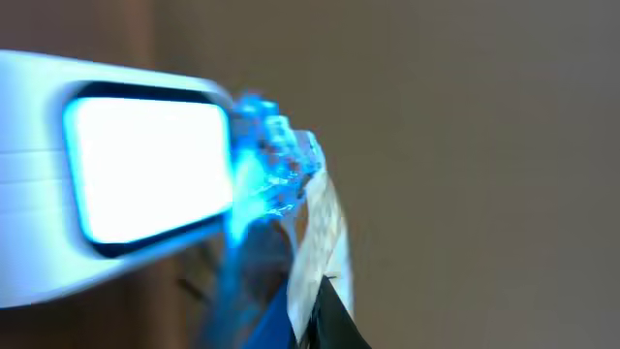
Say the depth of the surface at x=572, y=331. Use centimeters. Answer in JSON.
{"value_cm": 23.5}

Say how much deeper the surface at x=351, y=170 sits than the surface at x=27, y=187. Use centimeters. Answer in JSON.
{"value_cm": 14.2}

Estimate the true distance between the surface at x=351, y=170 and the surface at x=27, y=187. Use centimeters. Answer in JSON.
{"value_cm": 19.8}

